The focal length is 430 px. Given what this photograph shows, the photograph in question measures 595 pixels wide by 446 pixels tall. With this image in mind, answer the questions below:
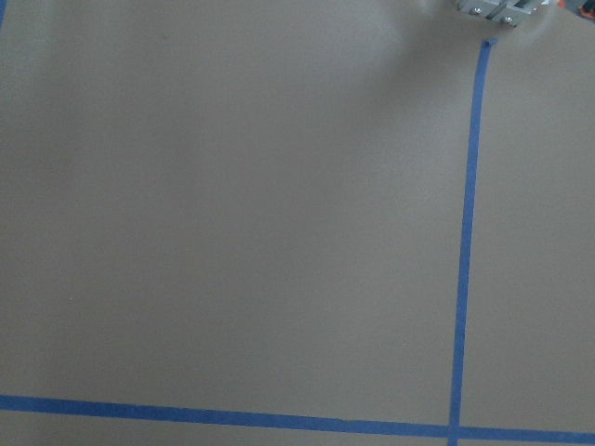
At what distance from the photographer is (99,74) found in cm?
32.7

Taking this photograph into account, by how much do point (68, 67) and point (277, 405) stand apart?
30.1 cm

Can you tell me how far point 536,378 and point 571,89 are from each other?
0.276 meters

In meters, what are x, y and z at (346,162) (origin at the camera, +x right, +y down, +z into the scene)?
(0.040, -0.053, 0.363)

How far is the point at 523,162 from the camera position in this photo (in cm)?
39.9

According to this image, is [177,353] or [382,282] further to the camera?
[382,282]

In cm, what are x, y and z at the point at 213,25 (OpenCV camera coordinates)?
(-6.8, -16.2, 34.9)

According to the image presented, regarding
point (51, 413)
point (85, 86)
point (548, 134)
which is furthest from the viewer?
point (548, 134)

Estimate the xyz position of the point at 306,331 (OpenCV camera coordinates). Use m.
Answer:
(0.007, 0.084, 0.343)

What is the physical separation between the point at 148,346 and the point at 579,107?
44.6 centimetres

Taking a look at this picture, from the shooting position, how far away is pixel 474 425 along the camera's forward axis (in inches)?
14.36

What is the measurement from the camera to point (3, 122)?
31.0 cm

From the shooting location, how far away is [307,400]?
0.338 meters

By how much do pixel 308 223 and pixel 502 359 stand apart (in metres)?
0.208

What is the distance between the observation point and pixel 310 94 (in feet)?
1.186

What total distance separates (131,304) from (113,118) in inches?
5.52

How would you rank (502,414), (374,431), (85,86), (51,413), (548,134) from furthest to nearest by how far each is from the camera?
1. (548,134)
2. (502,414)
3. (374,431)
4. (85,86)
5. (51,413)

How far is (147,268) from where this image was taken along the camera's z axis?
0.322m

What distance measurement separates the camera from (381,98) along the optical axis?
0.374 m

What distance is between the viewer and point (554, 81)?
1.361 feet

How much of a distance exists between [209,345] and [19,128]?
21.1cm

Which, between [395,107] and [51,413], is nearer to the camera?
[51,413]
